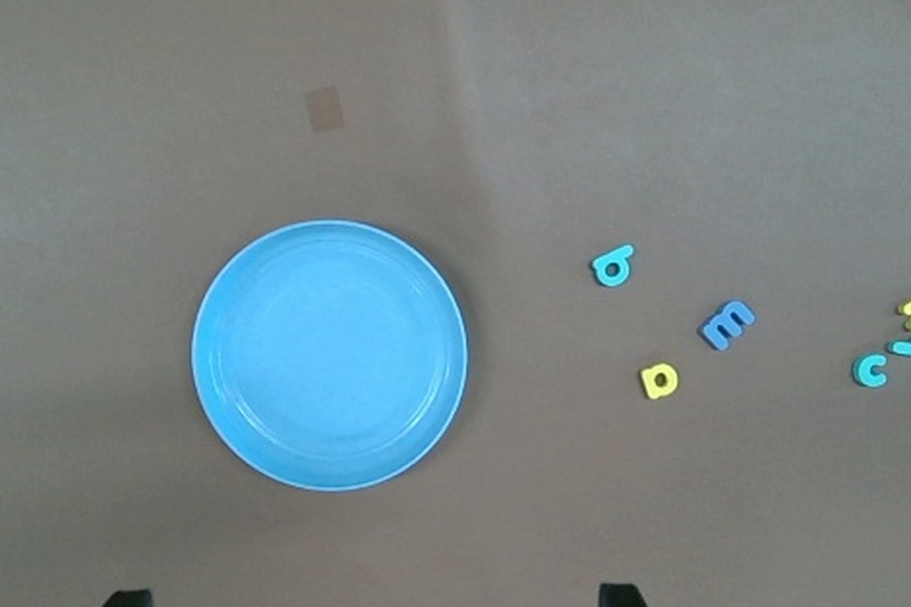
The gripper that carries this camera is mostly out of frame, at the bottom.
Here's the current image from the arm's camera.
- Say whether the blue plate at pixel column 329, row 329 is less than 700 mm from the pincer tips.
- yes
